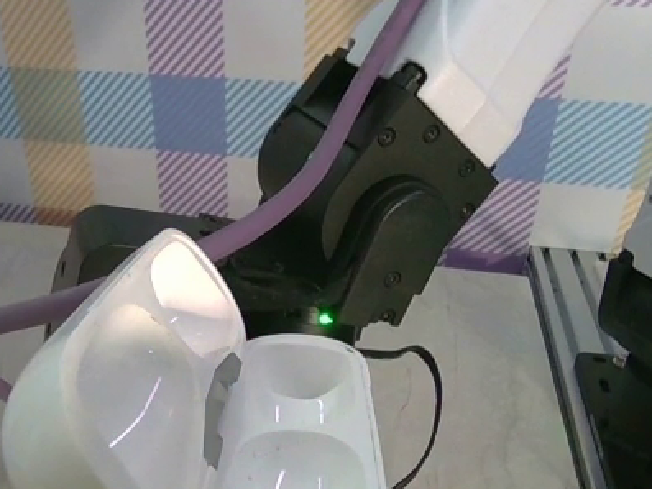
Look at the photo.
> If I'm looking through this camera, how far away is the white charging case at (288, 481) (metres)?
0.069 metres.
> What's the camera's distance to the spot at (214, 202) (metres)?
0.786 metres.
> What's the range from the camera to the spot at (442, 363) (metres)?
0.538 metres.
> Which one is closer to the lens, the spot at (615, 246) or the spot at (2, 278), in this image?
The spot at (2, 278).
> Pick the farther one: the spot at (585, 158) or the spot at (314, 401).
The spot at (585, 158).
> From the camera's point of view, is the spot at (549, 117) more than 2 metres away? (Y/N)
N.
